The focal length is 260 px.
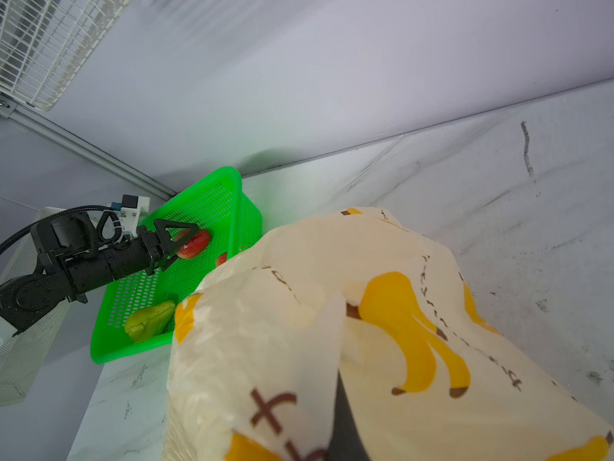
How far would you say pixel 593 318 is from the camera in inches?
8.20

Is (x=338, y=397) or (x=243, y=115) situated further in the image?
(x=243, y=115)

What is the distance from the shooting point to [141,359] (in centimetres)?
55.9

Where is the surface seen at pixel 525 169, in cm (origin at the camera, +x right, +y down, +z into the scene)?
(24.1, -6.2, 27.4)

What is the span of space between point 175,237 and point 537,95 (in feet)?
2.061

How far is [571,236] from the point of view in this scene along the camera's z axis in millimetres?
234

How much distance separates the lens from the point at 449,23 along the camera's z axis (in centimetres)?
26.1

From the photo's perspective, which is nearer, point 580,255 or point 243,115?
point 580,255

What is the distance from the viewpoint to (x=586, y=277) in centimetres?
21.9

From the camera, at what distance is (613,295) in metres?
0.206

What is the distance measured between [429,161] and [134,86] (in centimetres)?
49.3

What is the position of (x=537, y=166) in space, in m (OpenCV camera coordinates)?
(0.249, -0.065, 0.269)

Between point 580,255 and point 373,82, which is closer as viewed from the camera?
point 580,255

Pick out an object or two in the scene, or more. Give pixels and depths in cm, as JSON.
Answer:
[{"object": "red-green fruit", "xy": [192, 244], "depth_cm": 54.1}]

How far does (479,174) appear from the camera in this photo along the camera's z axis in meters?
0.301

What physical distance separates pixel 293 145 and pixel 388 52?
233mm

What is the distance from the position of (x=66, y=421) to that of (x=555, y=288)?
3.038 ft

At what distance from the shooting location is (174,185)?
0.770 meters
